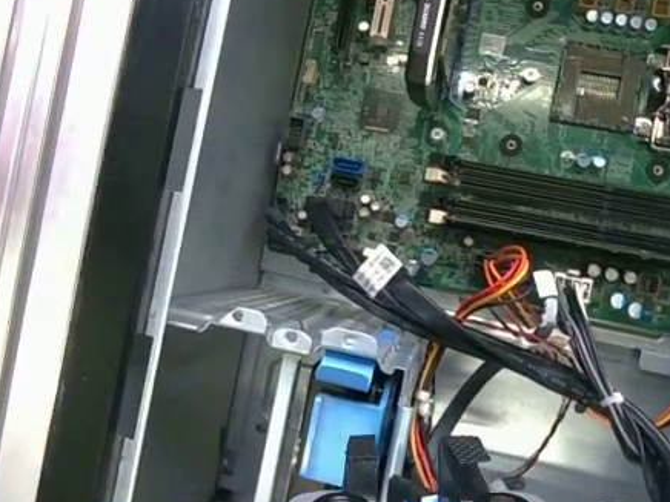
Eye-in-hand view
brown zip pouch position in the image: brown zip pouch not visible
